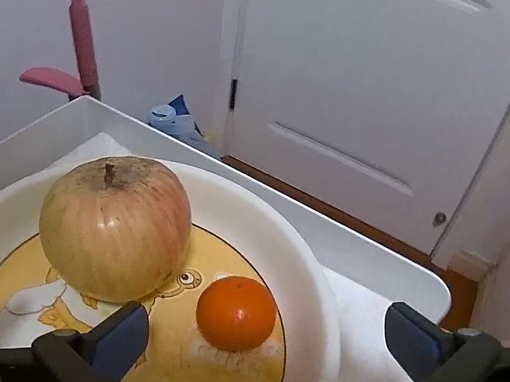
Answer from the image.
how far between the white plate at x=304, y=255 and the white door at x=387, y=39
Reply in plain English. The direct distance between the white plate at x=304, y=255 and the white door at x=387, y=39 works out to 92.9 centimetres.
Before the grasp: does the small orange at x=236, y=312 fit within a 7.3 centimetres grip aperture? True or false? true
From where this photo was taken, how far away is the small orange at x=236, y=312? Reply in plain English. The camera is separated from the small orange at x=236, y=312 by 18.4 centimetres.
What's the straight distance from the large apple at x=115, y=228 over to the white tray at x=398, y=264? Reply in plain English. The large apple at x=115, y=228 and the white tray at x=398, y=264 sit about 14.0 centimetres from each other.
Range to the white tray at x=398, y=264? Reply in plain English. Seen from the camera, the white tray at x=398, y=264 lies at a depth of 21.8 centimetres.
